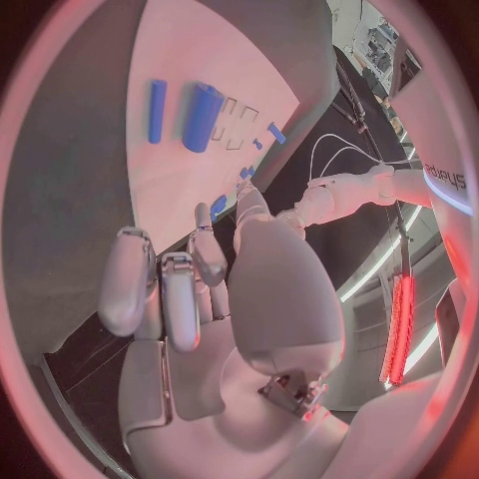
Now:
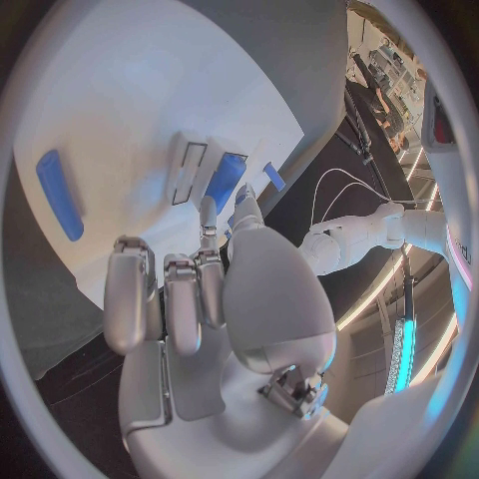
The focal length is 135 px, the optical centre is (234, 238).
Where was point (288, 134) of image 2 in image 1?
[286, 100]
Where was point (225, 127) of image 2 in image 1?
[244, 92]
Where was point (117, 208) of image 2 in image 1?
[177, 134]
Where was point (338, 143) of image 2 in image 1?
[335, 114]
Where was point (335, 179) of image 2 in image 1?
[331, 143]
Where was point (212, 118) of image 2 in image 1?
[238, 86]
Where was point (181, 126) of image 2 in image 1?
[222, 88]
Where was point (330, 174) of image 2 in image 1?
[326, 138]
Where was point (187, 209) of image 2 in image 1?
[215, 150]
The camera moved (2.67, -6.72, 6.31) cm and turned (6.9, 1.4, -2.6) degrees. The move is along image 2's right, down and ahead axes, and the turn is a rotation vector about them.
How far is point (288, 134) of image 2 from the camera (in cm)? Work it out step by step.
Match in image 1: (286, 100)
Lens distortion: too large to triangulate
Estimated depth ≈ 19.7 cm
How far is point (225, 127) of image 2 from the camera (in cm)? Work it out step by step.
Match in image 1: (244, 92)
Lens distortion: too large to triangulate
Estimated depth ≈ 10.7 cm
